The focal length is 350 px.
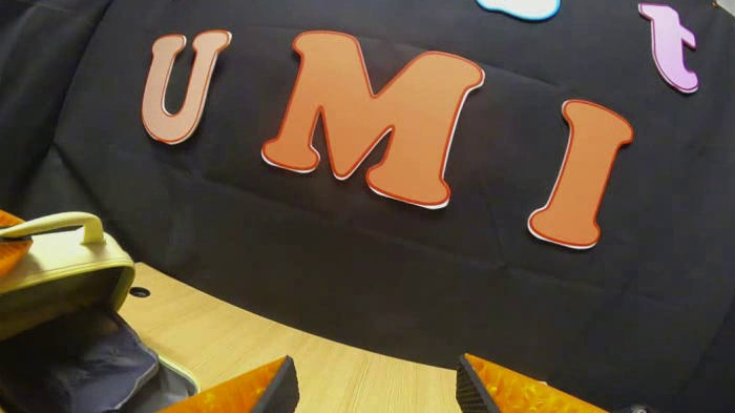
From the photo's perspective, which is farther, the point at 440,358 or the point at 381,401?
the point at 440,358

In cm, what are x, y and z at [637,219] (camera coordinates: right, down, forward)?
(55.1, 2.6, 52.6)

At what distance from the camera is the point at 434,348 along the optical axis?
65.8cm

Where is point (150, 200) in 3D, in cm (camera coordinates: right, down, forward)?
(-55.4, -2.1, 73.6)

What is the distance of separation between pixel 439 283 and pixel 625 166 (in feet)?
1.518

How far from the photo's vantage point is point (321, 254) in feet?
2.173

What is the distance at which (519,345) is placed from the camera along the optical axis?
24.27 inches

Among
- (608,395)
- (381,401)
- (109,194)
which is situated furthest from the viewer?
(109,194)

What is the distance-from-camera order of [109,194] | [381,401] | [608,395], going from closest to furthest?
[381,401], [608,395], [109,194]

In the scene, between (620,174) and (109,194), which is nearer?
(620,174)

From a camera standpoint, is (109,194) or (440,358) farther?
(109,194)

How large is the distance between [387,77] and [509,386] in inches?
23.31

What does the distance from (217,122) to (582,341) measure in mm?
970

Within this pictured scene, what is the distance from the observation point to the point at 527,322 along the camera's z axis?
60.4 cm

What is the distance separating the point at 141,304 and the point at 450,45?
0.883 metres

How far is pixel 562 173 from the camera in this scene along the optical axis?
549 mm

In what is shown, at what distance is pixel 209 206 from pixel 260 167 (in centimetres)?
16.9

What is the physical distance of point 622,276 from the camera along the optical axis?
1.795 ft

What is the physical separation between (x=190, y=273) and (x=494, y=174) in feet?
2.415

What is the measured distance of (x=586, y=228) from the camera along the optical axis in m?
0.552

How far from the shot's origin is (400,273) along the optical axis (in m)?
0.637

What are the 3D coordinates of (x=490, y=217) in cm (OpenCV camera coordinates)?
(22.4, 2.1, 58.5)

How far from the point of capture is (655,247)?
521mm
